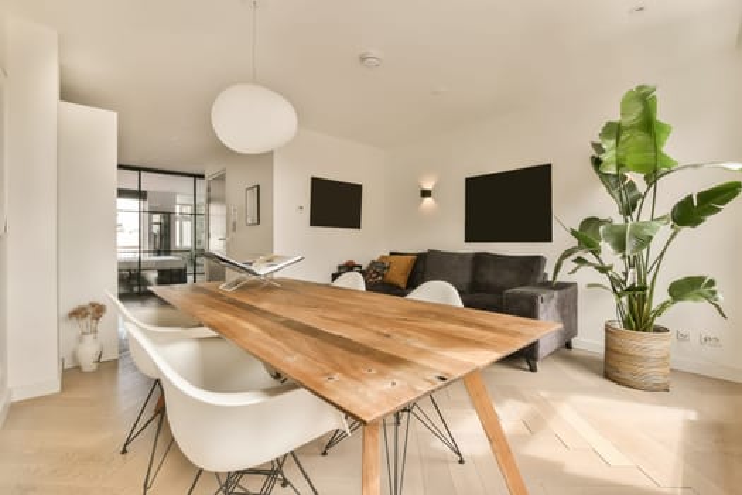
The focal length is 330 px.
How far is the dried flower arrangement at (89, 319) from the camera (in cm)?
273.6
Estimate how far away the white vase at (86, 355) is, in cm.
262.5
